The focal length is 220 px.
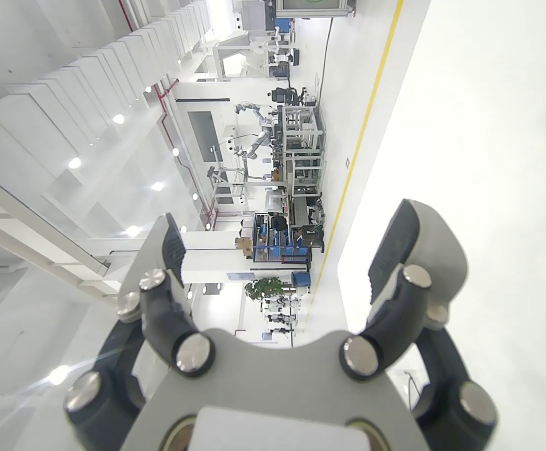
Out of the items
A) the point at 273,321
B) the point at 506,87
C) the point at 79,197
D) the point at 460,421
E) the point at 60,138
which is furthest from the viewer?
the point at 273,321

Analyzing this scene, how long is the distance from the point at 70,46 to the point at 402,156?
17.965 feet

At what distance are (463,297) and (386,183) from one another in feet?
0.931

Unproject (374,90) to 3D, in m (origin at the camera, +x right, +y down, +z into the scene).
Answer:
(0.988, -1.313, 1.931)

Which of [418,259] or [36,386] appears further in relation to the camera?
[36,386]

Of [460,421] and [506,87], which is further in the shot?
[506,87]

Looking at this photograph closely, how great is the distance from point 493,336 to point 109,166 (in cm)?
529.5

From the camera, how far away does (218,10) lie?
17.372 feet

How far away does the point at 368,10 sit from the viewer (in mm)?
1896

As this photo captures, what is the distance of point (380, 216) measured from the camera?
0.556 m

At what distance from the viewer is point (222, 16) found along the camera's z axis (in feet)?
17.632

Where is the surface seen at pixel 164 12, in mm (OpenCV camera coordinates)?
(-2536, -4968, 4587)

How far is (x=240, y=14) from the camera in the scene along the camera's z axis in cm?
507.4

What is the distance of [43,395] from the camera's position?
4.180m

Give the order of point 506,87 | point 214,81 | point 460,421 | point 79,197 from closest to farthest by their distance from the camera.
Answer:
point 460,421, point 506,87, point 79,197, point 214,81

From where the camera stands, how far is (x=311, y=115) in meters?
4.107

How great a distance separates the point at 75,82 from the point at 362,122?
4063 millimetres

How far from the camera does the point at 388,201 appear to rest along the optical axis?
510mm

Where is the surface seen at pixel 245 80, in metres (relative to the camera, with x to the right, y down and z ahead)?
(-0.772, -4.136, 5.738)

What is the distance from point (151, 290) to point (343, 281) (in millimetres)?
930

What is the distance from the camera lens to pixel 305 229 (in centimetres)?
469.3

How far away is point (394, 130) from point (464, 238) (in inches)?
10.99

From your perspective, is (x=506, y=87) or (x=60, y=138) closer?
(x=506, y=87)
